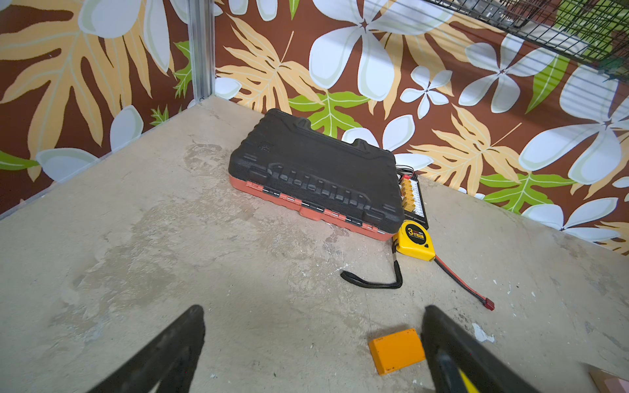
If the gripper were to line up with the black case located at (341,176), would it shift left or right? Right.
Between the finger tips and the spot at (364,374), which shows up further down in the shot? The spot at (364,374).
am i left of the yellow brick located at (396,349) Yes.
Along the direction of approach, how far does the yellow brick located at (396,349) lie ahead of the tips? 7.7 cm.
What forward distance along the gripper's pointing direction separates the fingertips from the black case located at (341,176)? 25.5 cm.
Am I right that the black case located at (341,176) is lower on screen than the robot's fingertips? No.
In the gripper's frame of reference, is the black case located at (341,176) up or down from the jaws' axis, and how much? Down 4.3 cm.
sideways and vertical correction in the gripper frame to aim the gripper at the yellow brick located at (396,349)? Right 9.0 cm, down 15.4 cm.
